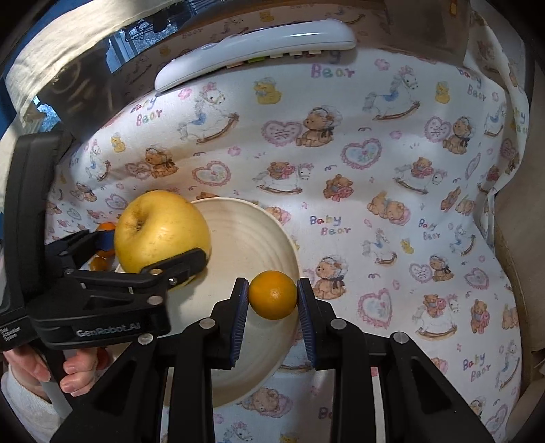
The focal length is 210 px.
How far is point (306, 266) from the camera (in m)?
0.174
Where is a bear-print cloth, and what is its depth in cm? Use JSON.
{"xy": [374, 170], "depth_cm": 16.8}
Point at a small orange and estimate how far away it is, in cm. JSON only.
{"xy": [272, 294], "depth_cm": 10.5}
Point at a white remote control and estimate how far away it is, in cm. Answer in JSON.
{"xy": [255, 51], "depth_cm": 8.7}
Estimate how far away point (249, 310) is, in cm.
15.3
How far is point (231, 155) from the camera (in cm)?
15.8
